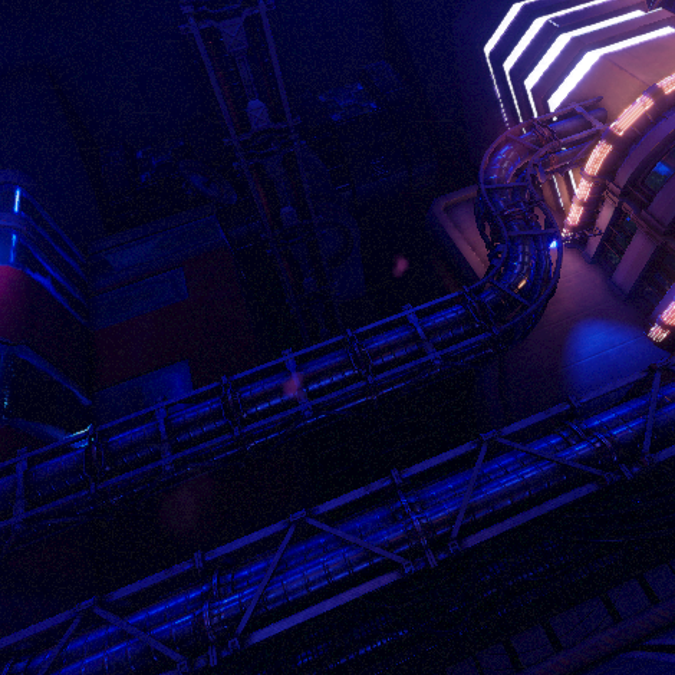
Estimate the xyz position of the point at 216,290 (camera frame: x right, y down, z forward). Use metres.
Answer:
(-8.65, -3.43, 33.35)

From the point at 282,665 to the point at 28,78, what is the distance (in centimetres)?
6479

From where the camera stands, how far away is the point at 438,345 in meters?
18.0

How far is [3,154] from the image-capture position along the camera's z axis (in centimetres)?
5275

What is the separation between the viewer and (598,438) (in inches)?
439

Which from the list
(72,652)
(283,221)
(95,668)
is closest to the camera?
(95,668)

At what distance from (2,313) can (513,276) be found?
25.5 m

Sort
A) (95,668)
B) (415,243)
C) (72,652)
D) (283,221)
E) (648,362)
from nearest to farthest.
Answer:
1. (95,668)
2. (72,652)
3. (283,221)
4. (648,362)
5. (415,243)

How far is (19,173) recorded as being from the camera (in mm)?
32101

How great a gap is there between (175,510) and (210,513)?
1950mm

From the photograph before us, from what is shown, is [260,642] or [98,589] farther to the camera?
[98,589]

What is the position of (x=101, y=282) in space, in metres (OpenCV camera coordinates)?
(-17.97, -4.31, 35.75)

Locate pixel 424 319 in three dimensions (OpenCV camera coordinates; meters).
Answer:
(3.49, -0.74, 18.09)

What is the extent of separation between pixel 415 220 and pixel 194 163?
30214 millimetres

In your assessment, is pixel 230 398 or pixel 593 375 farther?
pixel 593 375

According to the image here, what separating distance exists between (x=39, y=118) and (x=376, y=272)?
42.6m

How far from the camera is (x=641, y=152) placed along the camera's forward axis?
68.0 feet

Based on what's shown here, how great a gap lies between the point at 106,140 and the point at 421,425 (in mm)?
55771

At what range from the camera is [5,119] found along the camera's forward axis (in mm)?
52501

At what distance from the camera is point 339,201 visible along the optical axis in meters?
38.9

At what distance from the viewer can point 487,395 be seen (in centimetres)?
2276

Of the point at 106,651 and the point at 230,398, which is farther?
the point at 230,398

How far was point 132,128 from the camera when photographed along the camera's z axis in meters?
61.1
